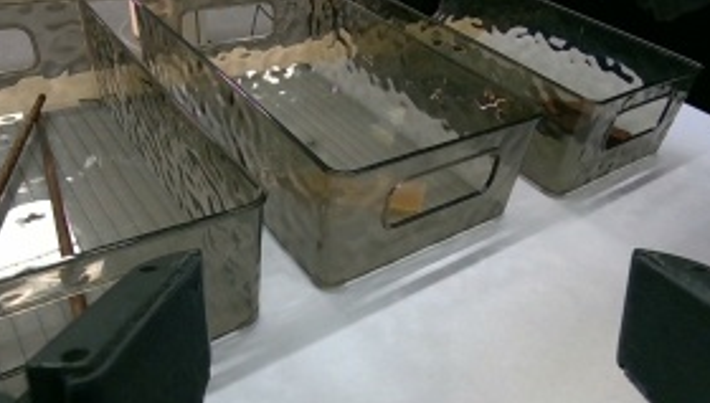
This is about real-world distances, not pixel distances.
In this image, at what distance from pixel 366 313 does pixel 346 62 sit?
0.260 m

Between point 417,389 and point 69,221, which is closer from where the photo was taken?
point 417,389

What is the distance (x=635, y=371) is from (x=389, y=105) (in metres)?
0.369

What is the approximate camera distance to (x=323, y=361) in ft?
0.846

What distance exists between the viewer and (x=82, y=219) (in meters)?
0.317

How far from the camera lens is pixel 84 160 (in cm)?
36.2

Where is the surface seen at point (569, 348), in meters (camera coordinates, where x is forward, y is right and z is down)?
(0.280, 0.113, 0.077)

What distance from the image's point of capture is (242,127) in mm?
316

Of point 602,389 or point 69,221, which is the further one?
point 69,221

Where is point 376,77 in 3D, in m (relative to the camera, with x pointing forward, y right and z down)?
(0.449, 0.018, -0.099)

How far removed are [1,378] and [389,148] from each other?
0.289 meters

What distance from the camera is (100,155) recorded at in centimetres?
36.8

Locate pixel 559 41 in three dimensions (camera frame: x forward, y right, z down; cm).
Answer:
(52.4, 19.3, -15.0)

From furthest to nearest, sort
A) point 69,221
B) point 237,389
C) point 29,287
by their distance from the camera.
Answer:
point 69,221, point 237,389, point 29,287

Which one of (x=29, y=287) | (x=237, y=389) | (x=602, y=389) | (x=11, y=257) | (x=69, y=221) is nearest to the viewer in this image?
(x=29, y=287)

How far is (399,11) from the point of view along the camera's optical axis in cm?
47.1

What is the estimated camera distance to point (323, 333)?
272 millimetres

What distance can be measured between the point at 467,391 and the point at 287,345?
8.8 cm

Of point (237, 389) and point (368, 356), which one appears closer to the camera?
point (237, 389)

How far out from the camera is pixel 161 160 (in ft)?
1.113

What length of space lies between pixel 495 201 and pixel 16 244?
0.905 ft

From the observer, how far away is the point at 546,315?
0.298 m

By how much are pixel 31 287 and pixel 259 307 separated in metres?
0.116
